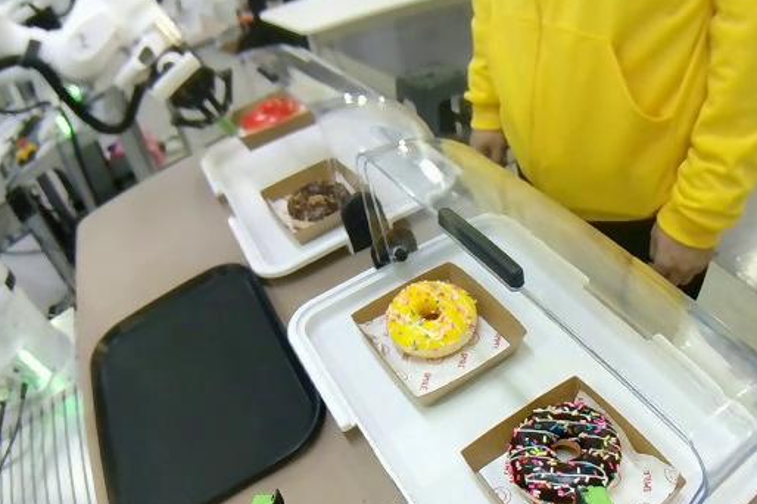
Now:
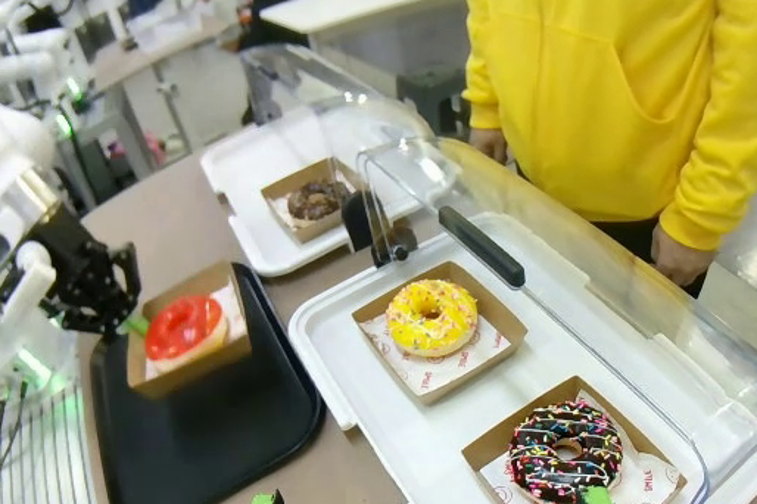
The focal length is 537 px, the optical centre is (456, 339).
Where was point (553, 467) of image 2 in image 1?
[552, 468]
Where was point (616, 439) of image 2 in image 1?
[615, 440]
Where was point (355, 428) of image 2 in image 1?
[355, 429]
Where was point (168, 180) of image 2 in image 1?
[168, 181]
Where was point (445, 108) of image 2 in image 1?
[445, 109]
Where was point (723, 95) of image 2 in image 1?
[720, 92]
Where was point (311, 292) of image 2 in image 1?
[311, 293]
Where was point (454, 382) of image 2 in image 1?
[453, 383]
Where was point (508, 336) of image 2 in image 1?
[507, 337]
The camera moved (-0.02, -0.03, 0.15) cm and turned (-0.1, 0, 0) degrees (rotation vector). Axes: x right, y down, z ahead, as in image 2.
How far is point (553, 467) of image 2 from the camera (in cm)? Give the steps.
Match in image 1: (552, 468)
Lens distortion: small
With the camera's turn undone = (552, 468) rotated by (0.1, 0, 0) degrees = (552, 467)
Shift in x = 552 − 553 = -1 px, too small to triangulate
Depth by eye ≈ 43.8 cm
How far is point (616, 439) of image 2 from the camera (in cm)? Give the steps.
Match in image 1: (615, 440)
Lens distortion: small
With the camera's turn undone = (615, 440) rotated by (0.1, 0, 0) degrees = (615, 439)
Shift in x = 615 − 616 = -1 px, too small to triangulate
Depth by eye ≈ 44.7 cm
